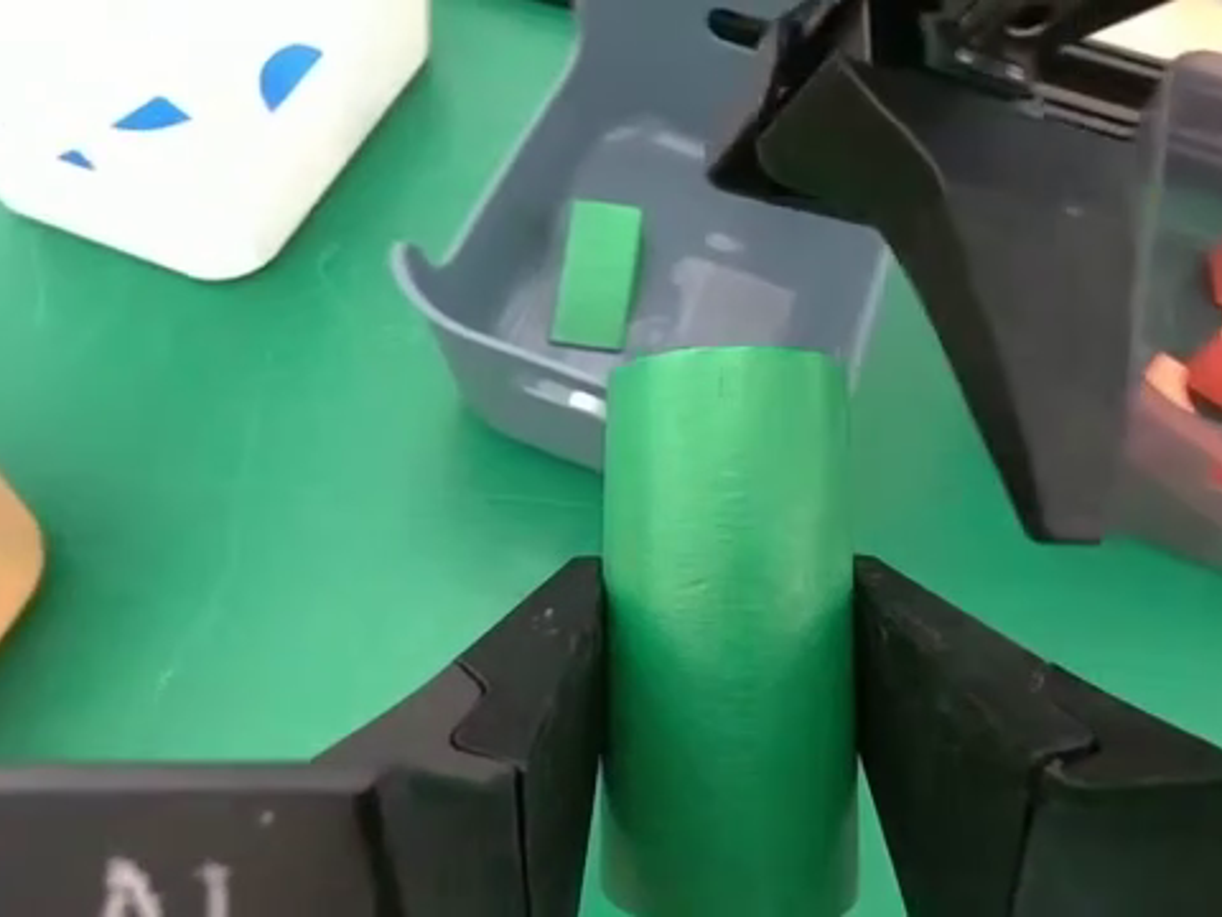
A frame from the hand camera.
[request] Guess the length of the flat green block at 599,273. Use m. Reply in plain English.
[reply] The real-world length of the flat green block at 599,273 comes to approximately 0.059 m.
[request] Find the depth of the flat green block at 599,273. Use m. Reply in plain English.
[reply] The z-distance from the camera to the flat green block at 599,273 is 0.327 m.
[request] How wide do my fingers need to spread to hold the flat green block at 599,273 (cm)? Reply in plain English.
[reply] Side to side, the width of the flat green block at 599,273 is about 3.0 cm.
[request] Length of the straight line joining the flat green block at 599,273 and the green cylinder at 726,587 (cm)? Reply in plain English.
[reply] Going straight from the flat green block at 599,273 to the green cylinder at 726,587 covers 25.7 cm.
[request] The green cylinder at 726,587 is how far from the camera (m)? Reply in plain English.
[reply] Looking through the camera, the green cylinder at 726,587 is about 0.087 m away.
